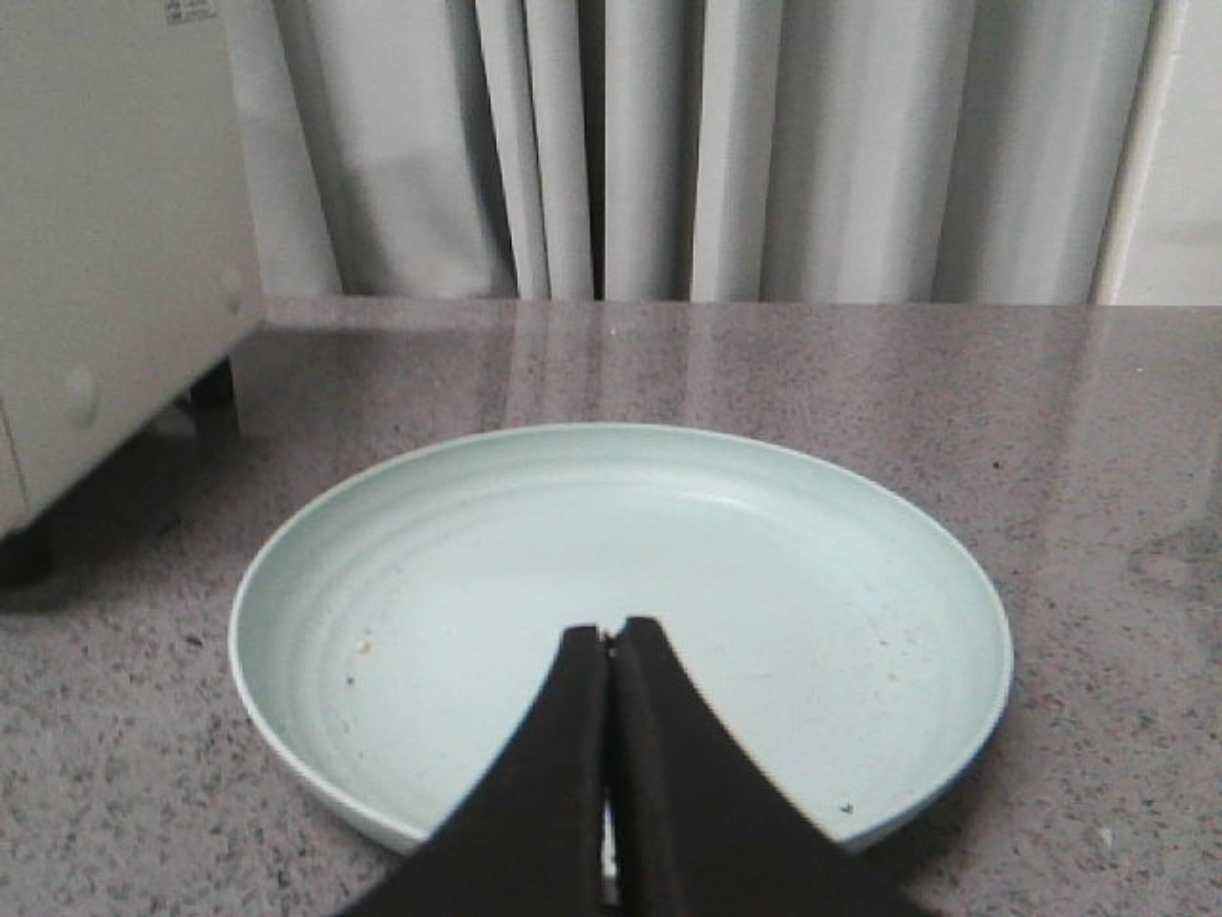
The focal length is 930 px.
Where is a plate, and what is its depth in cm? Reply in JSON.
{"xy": [829, 619], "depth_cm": 27.6}
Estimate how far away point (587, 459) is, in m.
0.342
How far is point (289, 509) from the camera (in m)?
0.338
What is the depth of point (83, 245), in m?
0.285
